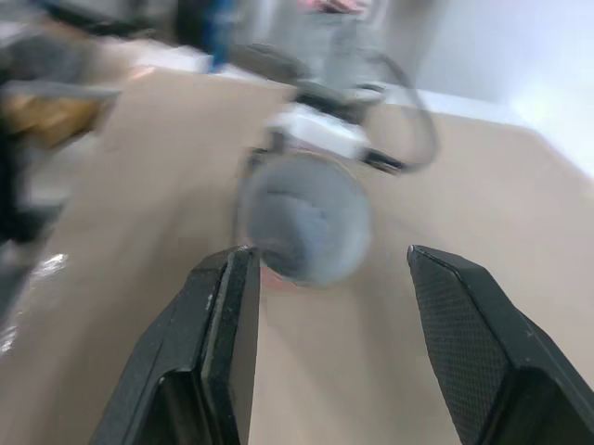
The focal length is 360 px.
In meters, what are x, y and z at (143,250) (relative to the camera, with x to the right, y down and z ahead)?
(-0.127, 0.023, 0.300)

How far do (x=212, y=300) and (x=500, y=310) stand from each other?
0.05 m

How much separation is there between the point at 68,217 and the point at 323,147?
232 mm

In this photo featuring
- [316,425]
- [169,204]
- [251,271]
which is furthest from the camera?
[169,204]

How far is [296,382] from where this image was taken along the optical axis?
24.8 centimetres

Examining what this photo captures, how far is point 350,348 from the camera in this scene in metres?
0.27

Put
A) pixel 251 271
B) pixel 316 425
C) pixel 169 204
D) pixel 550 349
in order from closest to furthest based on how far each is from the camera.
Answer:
pixel 550 349, pixel 251 271, pixel 316 425, pixel 169 204

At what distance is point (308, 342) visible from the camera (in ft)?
0.89

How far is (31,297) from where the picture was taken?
25.1cm

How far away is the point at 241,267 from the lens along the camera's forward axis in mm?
79

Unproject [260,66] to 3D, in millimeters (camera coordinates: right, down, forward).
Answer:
(-28, -117, 270)

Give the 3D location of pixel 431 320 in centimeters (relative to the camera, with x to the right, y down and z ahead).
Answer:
(3.3, 2.4, 8.8)

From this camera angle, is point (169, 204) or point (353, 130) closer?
point (353, 130)

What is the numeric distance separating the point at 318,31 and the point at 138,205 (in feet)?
0.71

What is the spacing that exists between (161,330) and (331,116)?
0.22m

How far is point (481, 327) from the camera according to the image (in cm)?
6.5

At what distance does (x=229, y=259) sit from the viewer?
82 mm

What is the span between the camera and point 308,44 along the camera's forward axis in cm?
25.7

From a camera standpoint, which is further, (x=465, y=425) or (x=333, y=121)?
(x=333, y=121)

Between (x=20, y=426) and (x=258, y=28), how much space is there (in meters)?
0.29

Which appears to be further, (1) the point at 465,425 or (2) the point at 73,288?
(2) the point at 73,288

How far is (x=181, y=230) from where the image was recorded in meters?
0.33
